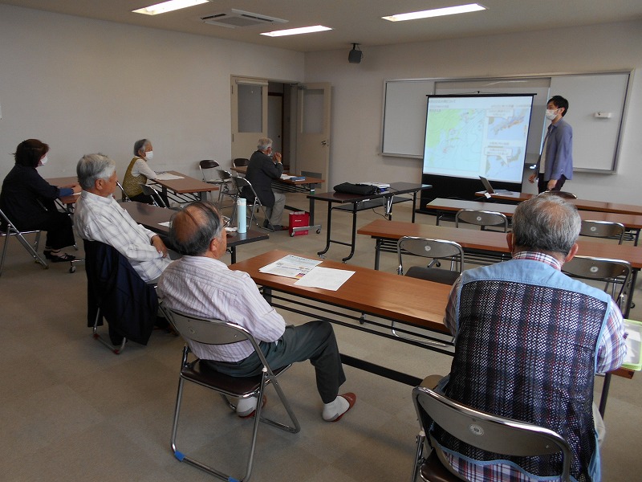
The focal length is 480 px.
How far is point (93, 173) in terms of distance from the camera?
2.80m

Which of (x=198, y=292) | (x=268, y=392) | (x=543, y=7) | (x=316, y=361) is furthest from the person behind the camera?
(x=543, y=7)

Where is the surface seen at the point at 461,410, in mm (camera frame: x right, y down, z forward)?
(336, 403, 1144)

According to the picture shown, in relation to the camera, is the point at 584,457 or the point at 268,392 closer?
the point at 584,457

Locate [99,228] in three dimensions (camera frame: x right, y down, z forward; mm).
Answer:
(-1248, -70, 2705)

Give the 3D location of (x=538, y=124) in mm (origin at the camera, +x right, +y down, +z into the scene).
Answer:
(3025, -1621, 6652)

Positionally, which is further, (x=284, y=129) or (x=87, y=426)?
(x=284, y=129)

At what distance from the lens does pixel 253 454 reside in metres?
1.83

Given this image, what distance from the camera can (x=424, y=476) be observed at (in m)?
1.35

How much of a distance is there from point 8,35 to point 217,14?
2.55 metres

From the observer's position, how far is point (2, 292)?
3.84 m

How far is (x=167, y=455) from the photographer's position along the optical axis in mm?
2039

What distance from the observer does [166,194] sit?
217 inches

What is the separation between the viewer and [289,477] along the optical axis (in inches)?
75.5

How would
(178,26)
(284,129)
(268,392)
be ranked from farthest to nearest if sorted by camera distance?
(284,129), (178,26), (268,392)

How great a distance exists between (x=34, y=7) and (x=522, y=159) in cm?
667

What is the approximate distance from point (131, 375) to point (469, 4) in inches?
196

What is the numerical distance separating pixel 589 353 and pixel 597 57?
6.33 m

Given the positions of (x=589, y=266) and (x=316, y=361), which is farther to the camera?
(x=589, y=266)

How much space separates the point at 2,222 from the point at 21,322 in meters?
1.39

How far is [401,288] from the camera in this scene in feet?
6.90

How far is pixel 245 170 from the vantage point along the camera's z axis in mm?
7031

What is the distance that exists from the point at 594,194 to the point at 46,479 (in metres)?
6.91
